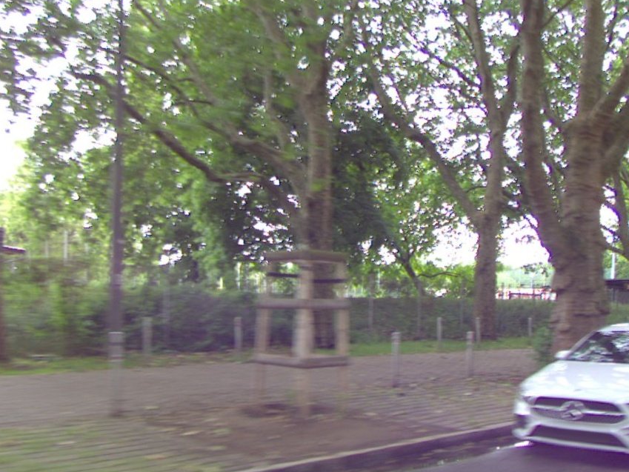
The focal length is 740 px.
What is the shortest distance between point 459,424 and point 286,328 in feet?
35.1

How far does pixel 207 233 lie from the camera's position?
88.9ft

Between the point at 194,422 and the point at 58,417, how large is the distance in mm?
1611

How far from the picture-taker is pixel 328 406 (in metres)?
9.40

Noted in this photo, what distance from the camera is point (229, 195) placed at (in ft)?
88.6

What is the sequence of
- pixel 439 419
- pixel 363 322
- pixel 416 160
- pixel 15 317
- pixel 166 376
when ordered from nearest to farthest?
pixel 439 419 < pixel 166 376 < pixel 15 317 < pixel 363 322 < pixel 416 160

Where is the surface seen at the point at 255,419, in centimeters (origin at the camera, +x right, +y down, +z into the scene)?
(-67, 198, 812)

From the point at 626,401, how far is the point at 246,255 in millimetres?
20476

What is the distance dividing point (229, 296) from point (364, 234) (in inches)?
346

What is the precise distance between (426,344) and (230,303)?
5682mm

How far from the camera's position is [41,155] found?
18.4 meters

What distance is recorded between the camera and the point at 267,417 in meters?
8.19

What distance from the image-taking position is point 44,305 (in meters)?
16.5

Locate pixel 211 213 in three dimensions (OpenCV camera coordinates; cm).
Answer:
(-380, -80, 2687)

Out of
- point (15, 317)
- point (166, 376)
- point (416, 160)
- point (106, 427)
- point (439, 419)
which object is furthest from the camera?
point (416, 160)

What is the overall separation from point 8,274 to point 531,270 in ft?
83.4

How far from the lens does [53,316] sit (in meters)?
14.9

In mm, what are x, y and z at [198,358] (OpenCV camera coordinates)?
(-2455, 2487, 15266)

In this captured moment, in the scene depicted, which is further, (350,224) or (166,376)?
(350,224)

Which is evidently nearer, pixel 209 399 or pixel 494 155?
pixel 209 399

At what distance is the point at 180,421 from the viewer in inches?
327

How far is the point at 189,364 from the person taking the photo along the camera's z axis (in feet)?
46.4

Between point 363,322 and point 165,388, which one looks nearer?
point 165,388
